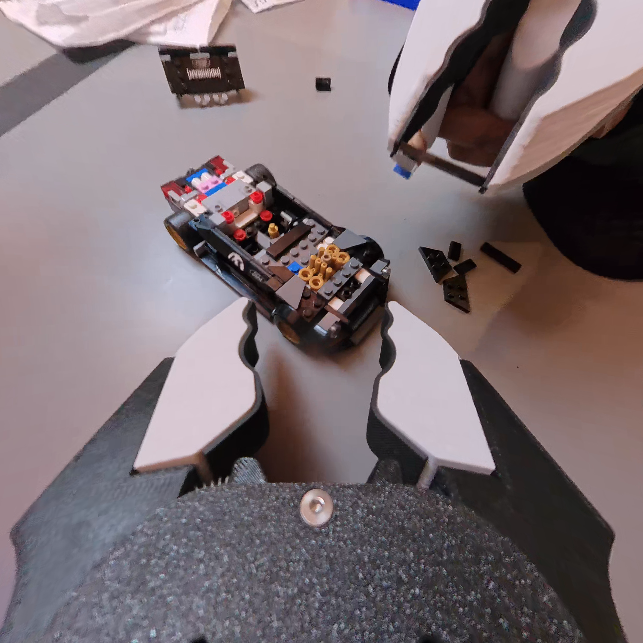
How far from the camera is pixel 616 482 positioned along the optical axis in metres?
0.15

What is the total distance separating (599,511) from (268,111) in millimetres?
379

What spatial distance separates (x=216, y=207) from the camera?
6.60 inches

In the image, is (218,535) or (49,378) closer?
(218,535)

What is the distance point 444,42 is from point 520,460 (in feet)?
0.42

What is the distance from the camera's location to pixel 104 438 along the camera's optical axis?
64 millimetres

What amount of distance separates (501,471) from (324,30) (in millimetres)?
488

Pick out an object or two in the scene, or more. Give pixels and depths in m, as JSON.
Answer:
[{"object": "crumpled white cloth", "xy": [115, 20], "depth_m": 0.259}, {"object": "smooth grey bench", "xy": [104, 278], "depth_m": 0.168}, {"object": "thin black strip", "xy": [448, 167], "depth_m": 0.094}]

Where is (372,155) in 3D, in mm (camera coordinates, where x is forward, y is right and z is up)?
(247, 47, 152)

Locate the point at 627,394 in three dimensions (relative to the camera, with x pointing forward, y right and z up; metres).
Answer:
(0.173, 0.197, -0.047)

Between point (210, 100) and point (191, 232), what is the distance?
17.7cm

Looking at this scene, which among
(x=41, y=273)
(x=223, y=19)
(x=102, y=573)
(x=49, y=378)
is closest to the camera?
(x=102, y=573)

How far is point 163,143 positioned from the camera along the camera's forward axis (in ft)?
0.73

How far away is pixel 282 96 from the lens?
27.0cm

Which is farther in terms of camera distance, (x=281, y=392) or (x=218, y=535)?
(x=281, y=392)

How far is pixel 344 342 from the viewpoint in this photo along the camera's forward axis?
6.30 inches

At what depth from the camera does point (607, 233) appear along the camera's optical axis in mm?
209

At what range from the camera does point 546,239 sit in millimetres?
226
